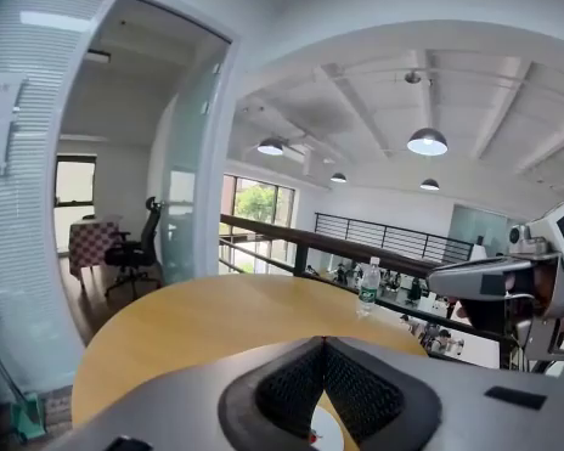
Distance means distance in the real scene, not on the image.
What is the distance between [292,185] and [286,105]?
2.865m

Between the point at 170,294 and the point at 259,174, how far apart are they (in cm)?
486.8

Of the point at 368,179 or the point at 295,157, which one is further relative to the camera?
the point at 368,179

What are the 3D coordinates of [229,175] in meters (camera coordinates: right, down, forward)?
(-1.425, -1.333, 4.957)

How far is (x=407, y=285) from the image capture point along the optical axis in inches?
209.58

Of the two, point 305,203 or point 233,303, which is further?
point 305,203

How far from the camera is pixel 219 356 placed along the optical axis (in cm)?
38.3

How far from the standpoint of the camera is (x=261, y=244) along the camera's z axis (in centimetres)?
605.7

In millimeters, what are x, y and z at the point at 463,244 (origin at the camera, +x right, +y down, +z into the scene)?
(5512, 455, 3925)

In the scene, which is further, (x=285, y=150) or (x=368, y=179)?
(x=368, y=179)

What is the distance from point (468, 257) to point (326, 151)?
563.0cm

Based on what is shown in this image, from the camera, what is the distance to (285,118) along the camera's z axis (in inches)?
161.16

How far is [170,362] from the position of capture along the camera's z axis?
1.119 feet

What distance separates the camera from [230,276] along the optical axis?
34.73 inches

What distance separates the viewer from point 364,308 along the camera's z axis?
574mm

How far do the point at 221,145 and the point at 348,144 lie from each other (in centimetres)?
486.3

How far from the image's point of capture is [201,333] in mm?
460

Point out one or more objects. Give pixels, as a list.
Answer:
- plate (323,446)
